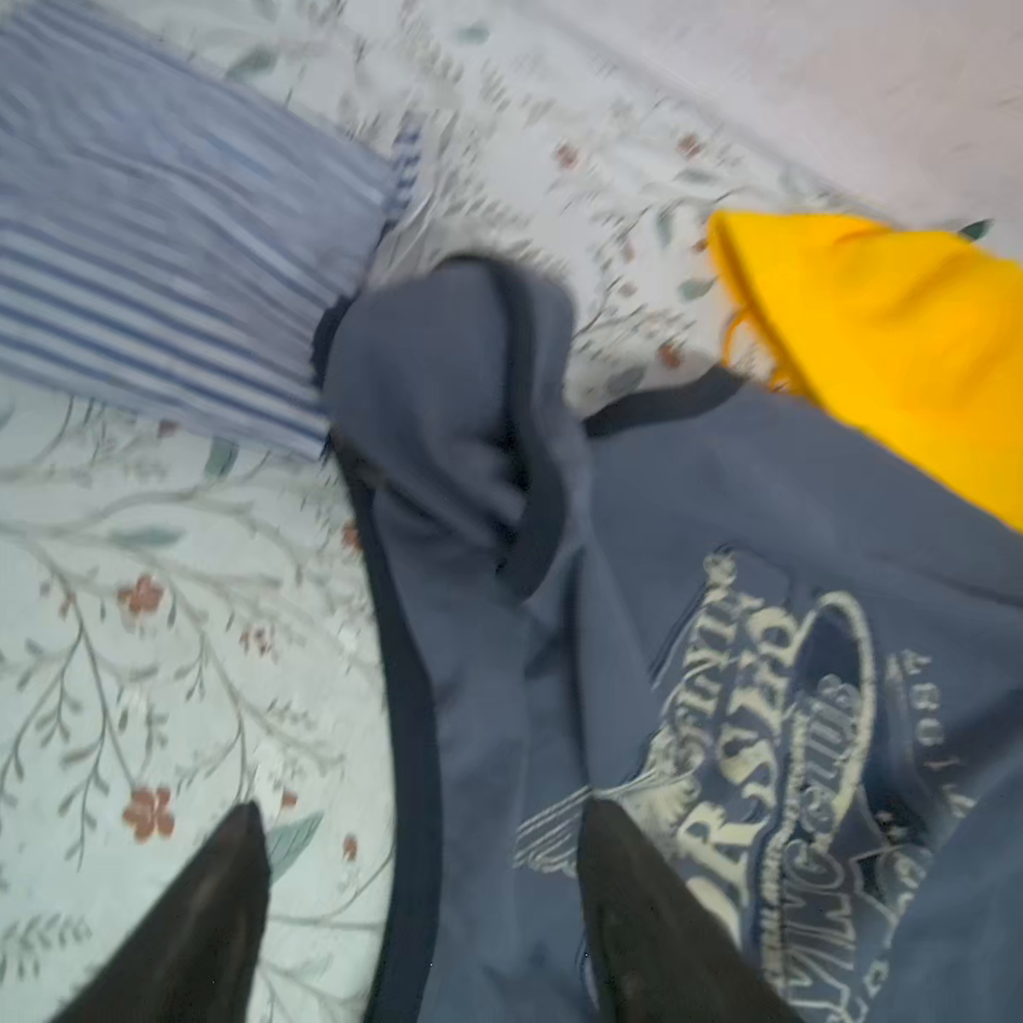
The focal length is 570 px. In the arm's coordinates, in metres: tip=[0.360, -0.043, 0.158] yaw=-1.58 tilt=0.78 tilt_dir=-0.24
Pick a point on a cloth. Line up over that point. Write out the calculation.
Cloth: pixel (901, 325)
Spot straight below the gripper: (346, 751)
Offset right in the picture ≈ 0.306 m
Offset up in the picture ≈ 0.209 m
Picture right, in the arm's axes = (cos(yaw), sin(yaw)) = (cos(-1.58), sin(-1.58)) = (-0.009, -1.000)
Picture up, in the arm's axes = (-sin(yaw), cos(yaw)) = (1.000, -0.009)
Move = offset right * picture right + offset up * picture up = 0.306 * (-0.009, -1.000) + 0.209 * (1.000, -0.009) = (0.206, -0.308) m
Target = tip + move = (0.360, -0.043) + (0.206, -0.308) = (0.566, -0.351) m
Length of the move = sqrt(0.206^2 + (-0.308)^2) = 0.371 m
Lined up to begin with (within 0.02 m)? 0.371 >= 0.02, so no
